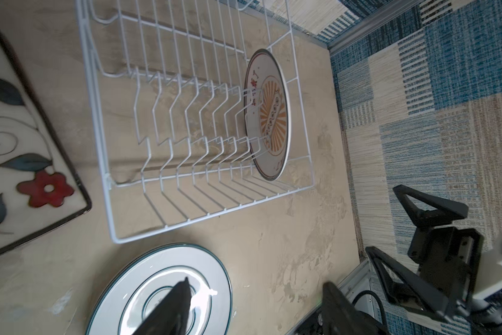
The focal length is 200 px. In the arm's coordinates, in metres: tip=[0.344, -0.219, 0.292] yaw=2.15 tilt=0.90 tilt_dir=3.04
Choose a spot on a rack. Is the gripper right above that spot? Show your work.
Rack: pixel (166, 52)
Where the gripper would land: (143, 243)
Offset right in the picture ≈ 0.007 m
Offset up in the picture ≈ 0.297 m
Picture right, in the arm's axes = (cos(yaw), sin(yaw)) = (cos(2.15), sin(2.15)) = (-0.547, 0.837)
Picture up, in the arm's axes = (-sin(yaw), cos(yaw)) = (-0.837, -0.547)
Move = offset right × picture right + offset up × picture up = 0.007 × (-0.547, 0.837) + 0.297 × (-0.837, -0.547) = (-0.252, -0.157) m
Goal = tip + move = (0.344, -0.219) + (-0.252, -0.157) = (0.092, -0.376) m
Distance to move = √((-0.252)² + (-0.157)²) = 0.297 m
Lined up (within 0.02 m)? 0.297 ≥ 0.02, so no
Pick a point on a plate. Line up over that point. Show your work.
Plate: pixel (140, 286)
Where the gripper would land: (143, 243)
Offset right in the picture ≈ -0.001 m
Offset up in the picture ≈ -0.053 m
Picture right, in the arm's axes = (cos(yaw), sin(yaw)) = (cos(2.15), sin(2.15)) = (-0.547, 0.837)
Picture up, in the arm's axes = (-sin(yaw), cos(yaw)) = (-0.837, -0.547)
Move = offset right × picture right + offset up × picture up = -0.001 × (-0.547, 0.837) + (-0.053) × (-0.837, -0.547) = (0.045, 0.028) m
Goal = tip + move = (0.344, -0.219) + (0.045, 0.028) = (0.389, -0.191) m
Distance to move = √(0.045² + 0.028²) = 0.053 m
Lined up before the move (within 0.02 m)? 0.053 ≥ 0.02, so no
